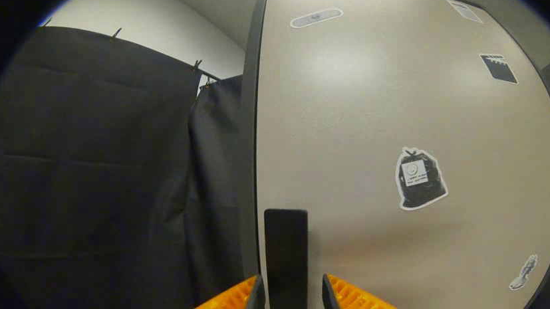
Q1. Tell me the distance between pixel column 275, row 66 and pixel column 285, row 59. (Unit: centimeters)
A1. 1.5

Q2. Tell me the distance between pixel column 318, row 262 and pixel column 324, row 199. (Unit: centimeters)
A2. 6.7

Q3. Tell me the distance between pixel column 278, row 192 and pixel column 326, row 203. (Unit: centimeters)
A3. 4.5

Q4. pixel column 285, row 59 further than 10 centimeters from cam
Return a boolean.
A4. true

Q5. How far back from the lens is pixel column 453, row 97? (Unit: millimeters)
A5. 142

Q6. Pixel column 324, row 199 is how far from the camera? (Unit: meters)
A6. 0.175

